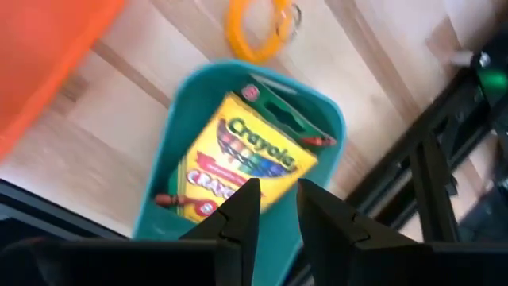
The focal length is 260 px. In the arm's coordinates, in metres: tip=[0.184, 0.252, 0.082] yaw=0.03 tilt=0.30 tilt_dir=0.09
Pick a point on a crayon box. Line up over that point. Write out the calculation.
Crayon box: at (239, 162)
Spot straight below the gripper: (245, 145)
Error right in the picture ≈ -0.003 m
Error up in the picture ≈ -0.013 m
Picture right, in the arm's axes = (cos(yaw), sin(yaw)) = (cos(0.03), sin(0.03)) = (1.000, 0.030)
Picture up, in the arm's axes = (-sin(yaw), cos(yaw)) = (-0.030, 1.000)
Move = error right * picture right + error up * picture up = -0.003 * (1.000, 0.030) + (-0.013) * (-0.030, 1.000) = (-0.003, -0.013) m
Goal = tip + move = (0.184, 0.252) + (-0.003, -0.013) = (0.181, 0.239) m
Distance to move = sqrt((-0.003)^2 + (-0.013)^2) = 0.013 m
Already lined up (within 0.02 m)? 0.013 < 0.02, so yes
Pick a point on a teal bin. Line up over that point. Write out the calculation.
Teal bin: at (178, 112)
Spot straight below the gripper: (245, 145)
Error right in the picture ≈ -0.038 m
Error up in the picture ≈ 0.016 m
Picture right, in the arm's axes = (cos(yaw), sin(yaw)) = (cos(0.03), sin(0.03)) = (1.000, 0.030)
Picture up, in the arm's axes = (-sin(yaw), cos(yaw)) = (-0.030, 1.000)
Move = error right * picture right + error up * picture up = -0.038 * (1.000, 0.030) + 0.016 * (-0.030, 1.000) = (-0.038, 0.015) m
Goal = tip + move = (0.184, 0.252) + (-0.038, 0.015) = (0.146, 0.267) m
Distance to move = sqrt((-0.038)^2 + 0.015^2) = 0.041 m
Already lined up (within 0.02 m)? 0.041 >= 0.02, so no
